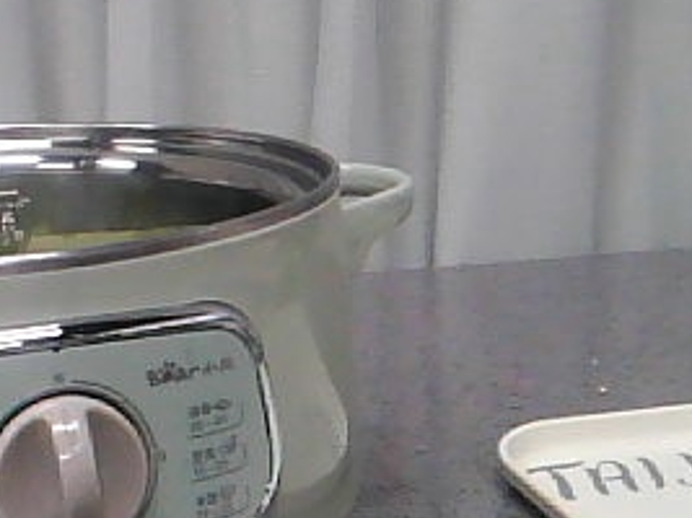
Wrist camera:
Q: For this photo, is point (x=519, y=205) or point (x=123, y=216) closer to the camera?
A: Point (x=123, y=216)
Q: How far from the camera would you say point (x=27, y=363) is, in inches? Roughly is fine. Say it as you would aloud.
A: Eleven inches
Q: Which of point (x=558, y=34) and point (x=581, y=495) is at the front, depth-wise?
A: Point (x=581, y=495)
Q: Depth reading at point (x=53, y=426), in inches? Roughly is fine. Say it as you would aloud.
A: Eleven inches
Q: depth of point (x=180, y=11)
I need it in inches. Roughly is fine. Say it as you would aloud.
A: Thirty inches
